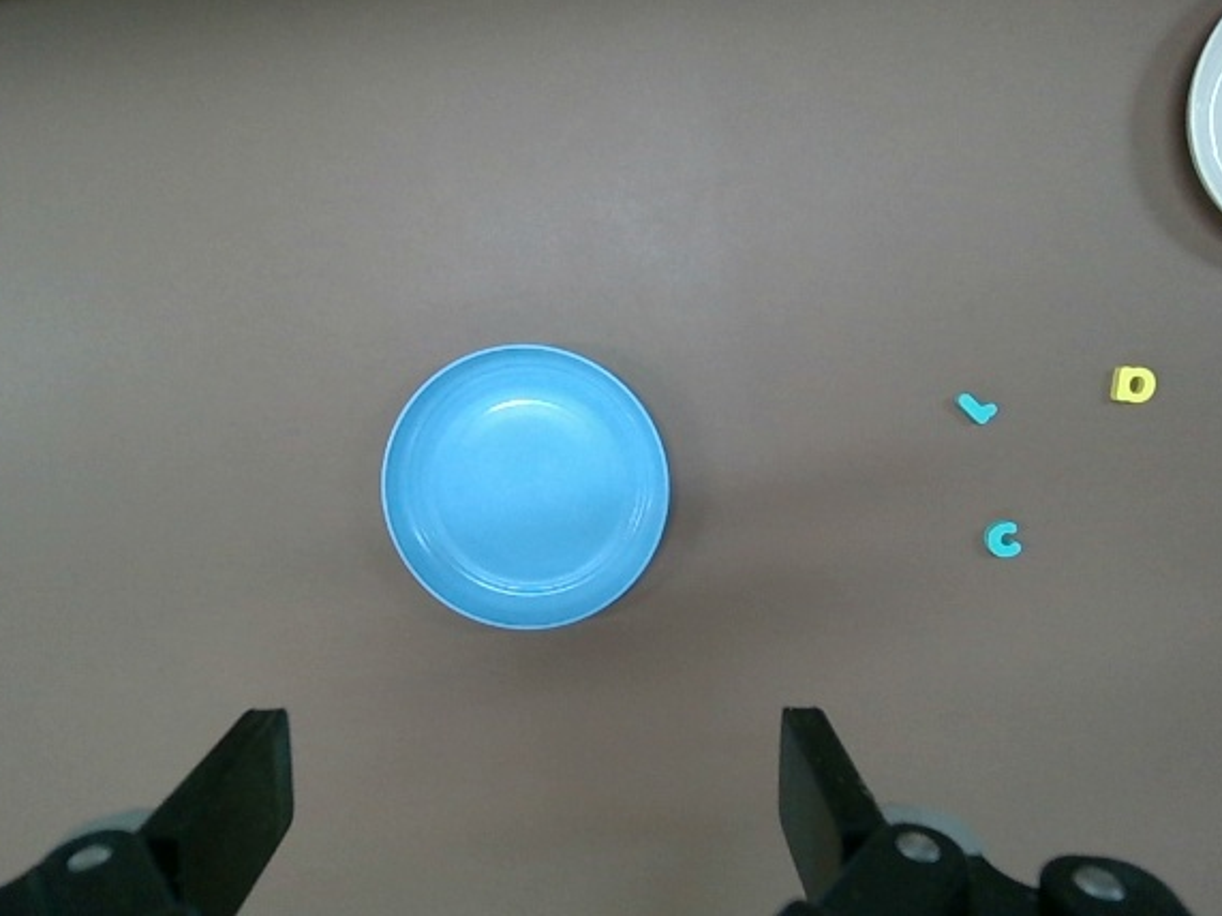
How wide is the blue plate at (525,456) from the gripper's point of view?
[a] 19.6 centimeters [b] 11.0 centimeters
[a]
